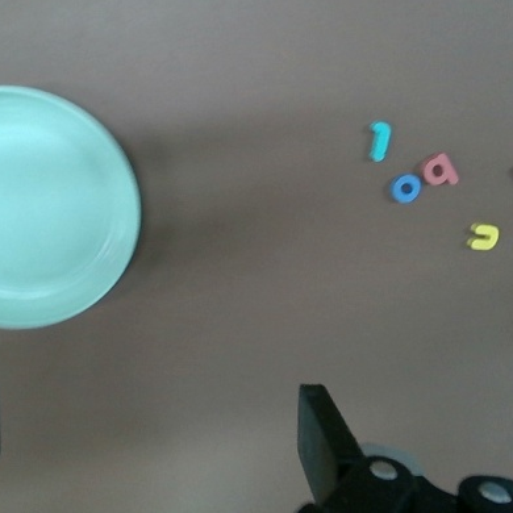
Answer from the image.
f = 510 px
### what's the side-to-side gap from the fingers to the blue plate located at (9, 194)
[inches]
left: 5.1 in

### 5 in forward along the gripper axis — would that still leave it short of the blue plate located at (9, 194)?
yes

